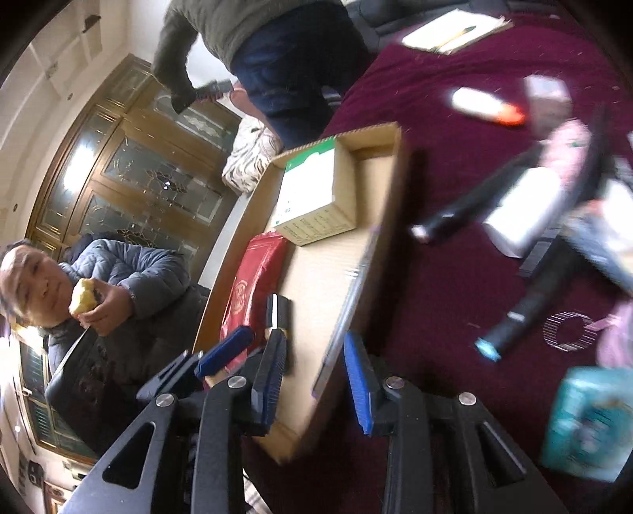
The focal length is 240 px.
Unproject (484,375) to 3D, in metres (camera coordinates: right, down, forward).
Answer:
(0.102, 0.061, 0.109)

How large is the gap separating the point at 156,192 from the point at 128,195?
1.172 feet

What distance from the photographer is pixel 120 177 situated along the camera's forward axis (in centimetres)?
193.6

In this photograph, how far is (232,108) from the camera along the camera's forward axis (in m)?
2.48

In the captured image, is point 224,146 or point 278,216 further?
point 224,146

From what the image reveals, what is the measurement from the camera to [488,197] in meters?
0.13

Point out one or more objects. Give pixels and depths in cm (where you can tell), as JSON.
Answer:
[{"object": "teal packet", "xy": [590, 423]}, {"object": "maroon cloth", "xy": [447, 293], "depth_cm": 14.6}, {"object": "brown cardboard tray", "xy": [392, 190], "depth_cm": 17.9}]

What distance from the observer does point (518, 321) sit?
0.10m

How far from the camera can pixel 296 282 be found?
0.816 feet

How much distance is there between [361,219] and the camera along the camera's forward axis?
224 mm

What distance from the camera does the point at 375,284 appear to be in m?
0.18

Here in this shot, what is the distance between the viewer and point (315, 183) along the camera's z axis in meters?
0.21

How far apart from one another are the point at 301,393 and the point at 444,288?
14.6 centimetres

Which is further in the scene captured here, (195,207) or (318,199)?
(195,207)

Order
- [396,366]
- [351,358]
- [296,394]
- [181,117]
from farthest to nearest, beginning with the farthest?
[181,117] > [296,394] > [396,366] > [351,358]

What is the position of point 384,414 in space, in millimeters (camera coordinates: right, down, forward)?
(23, 45, 65)

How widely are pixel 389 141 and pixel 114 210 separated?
9.761 feet

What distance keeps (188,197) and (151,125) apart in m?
1.07
